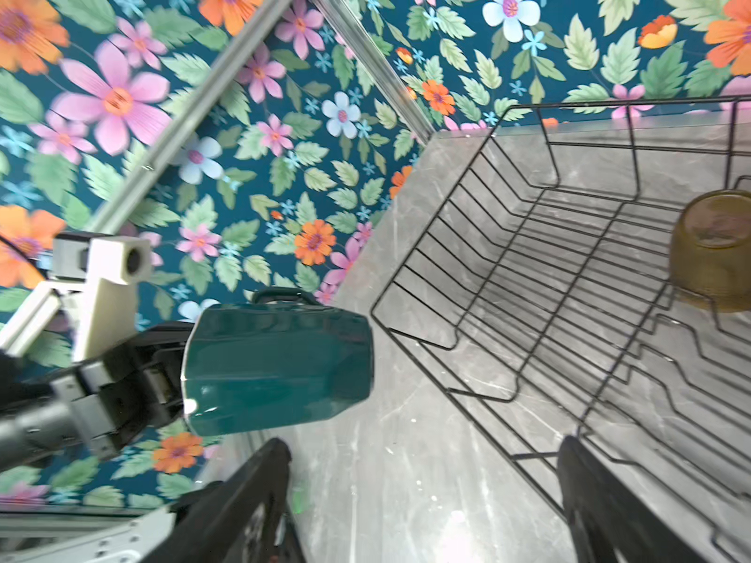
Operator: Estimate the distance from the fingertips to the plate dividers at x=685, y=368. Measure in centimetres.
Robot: 31.2 centimetres
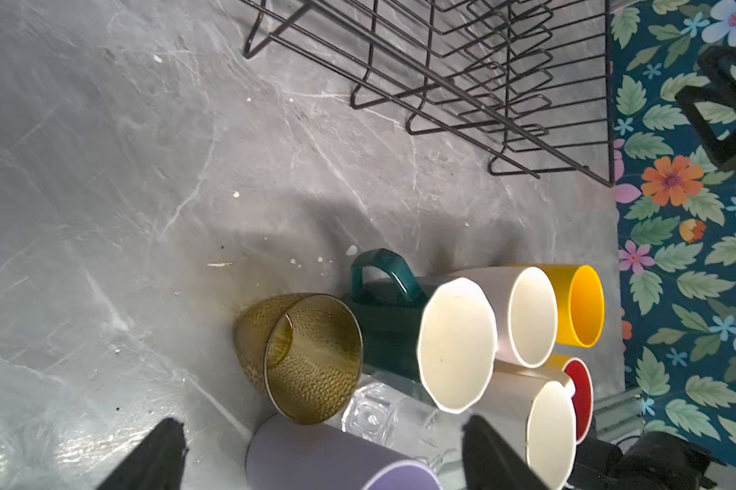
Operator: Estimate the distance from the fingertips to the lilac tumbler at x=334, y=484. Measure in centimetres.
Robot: 13.4 centimetres
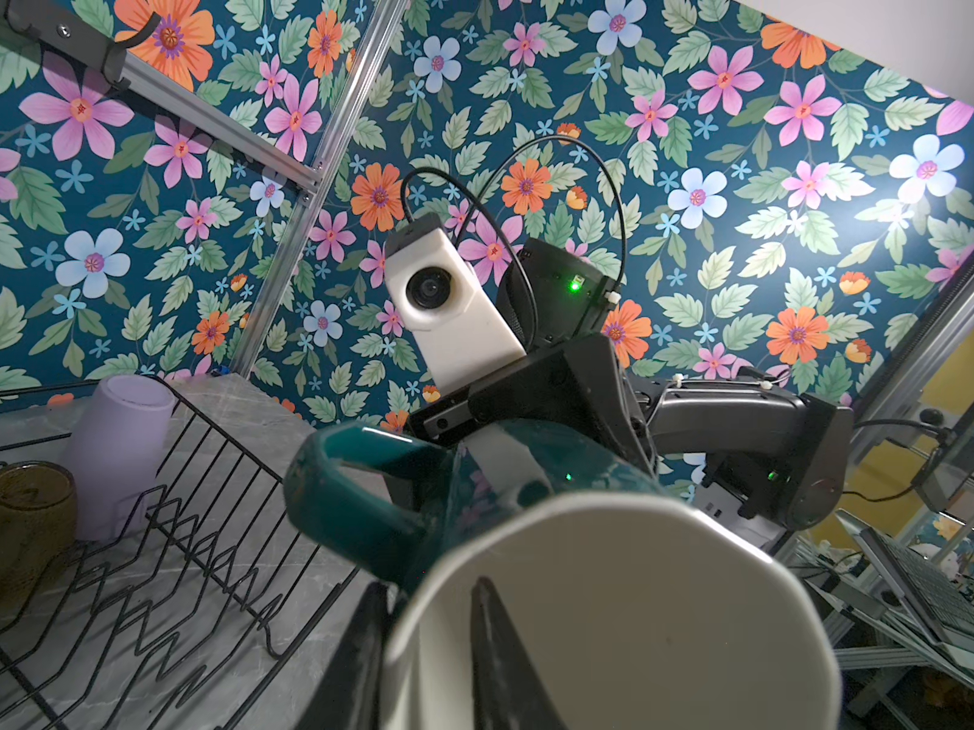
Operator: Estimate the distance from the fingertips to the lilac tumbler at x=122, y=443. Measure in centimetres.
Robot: 38.6 centimetres
